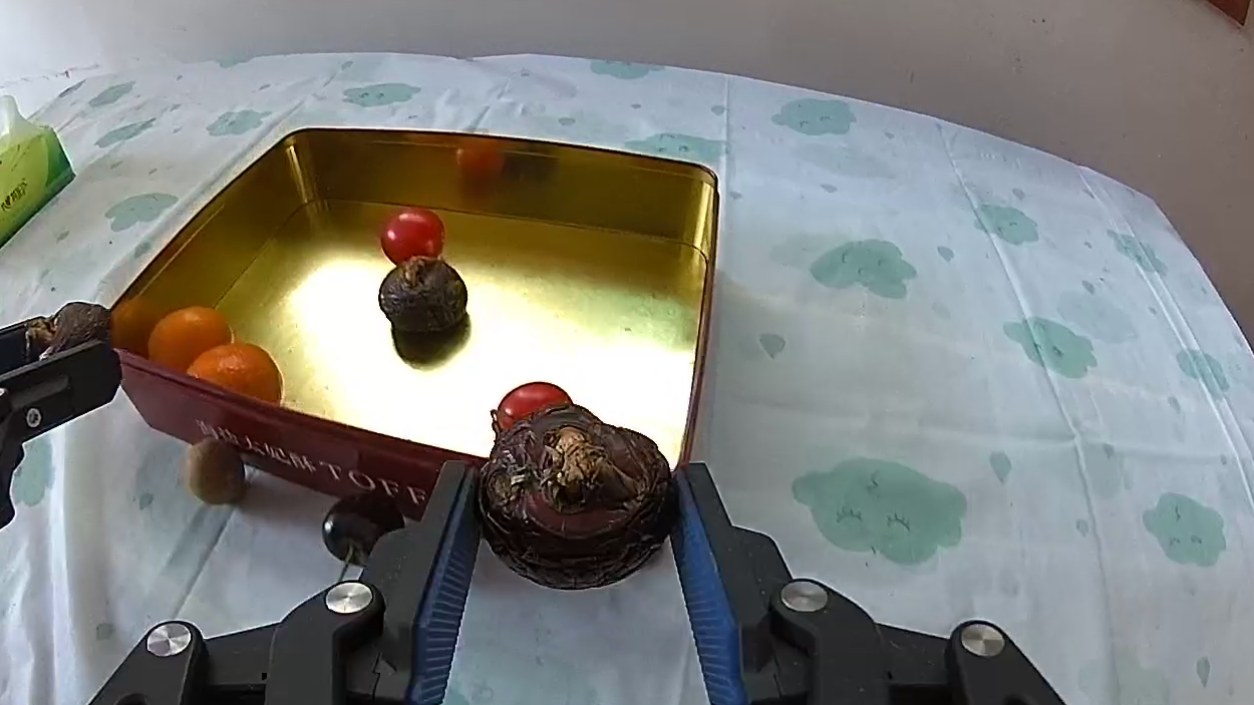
If a loop walks image rows from top to bottom, which of the dark fruit seen at [579, 499] or the tomato seen at [412, 233] does it hit last?
[A] the tomato
[B] the dark fruit

[B]

With image rows numbered from the top starting at zero, is the row number of the tomato seen at [412, 233] smaller than that of the dark fruit seen at [579, 499]?
[A] yes
[B] no

[A]

